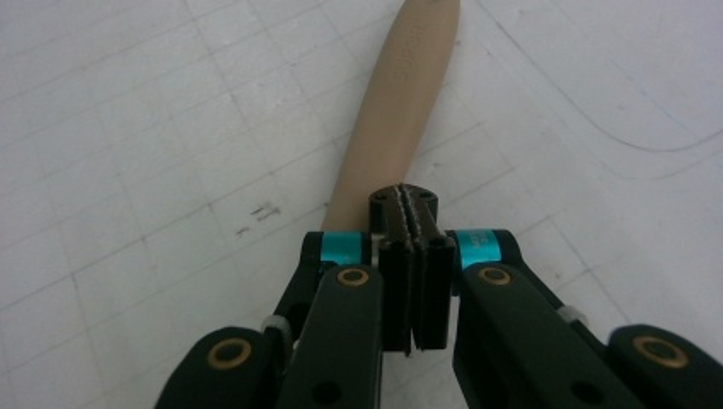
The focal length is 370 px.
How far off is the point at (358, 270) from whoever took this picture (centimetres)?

7.2

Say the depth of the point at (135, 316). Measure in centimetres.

11.1

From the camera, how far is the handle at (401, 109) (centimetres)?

10.1

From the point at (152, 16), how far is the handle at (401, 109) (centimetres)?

11.9

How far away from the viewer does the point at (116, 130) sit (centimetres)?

13.2

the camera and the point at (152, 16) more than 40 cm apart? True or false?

False

